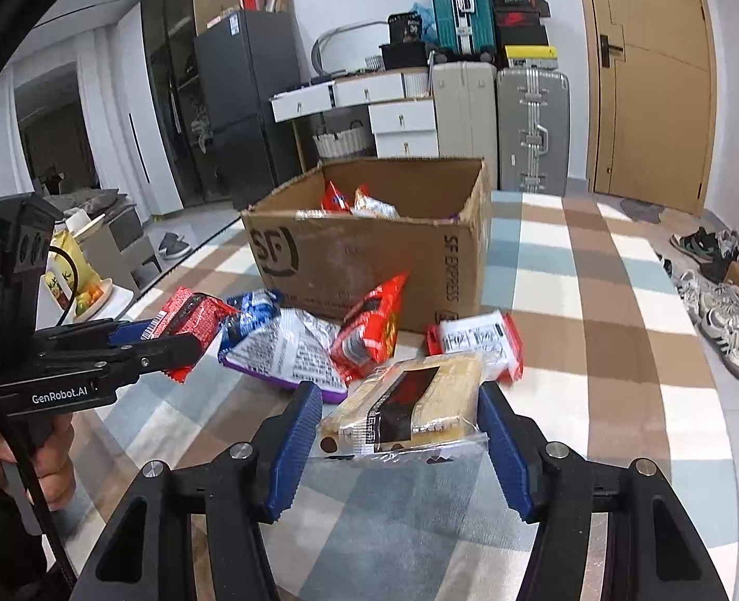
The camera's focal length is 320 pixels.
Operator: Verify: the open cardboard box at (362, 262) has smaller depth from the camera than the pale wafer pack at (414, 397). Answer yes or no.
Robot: no
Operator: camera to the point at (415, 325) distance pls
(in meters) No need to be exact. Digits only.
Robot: 0.26
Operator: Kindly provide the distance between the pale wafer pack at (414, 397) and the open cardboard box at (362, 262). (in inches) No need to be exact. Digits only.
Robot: 5
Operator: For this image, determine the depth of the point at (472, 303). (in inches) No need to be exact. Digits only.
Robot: 9
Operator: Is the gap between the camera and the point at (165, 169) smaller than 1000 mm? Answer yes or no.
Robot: no
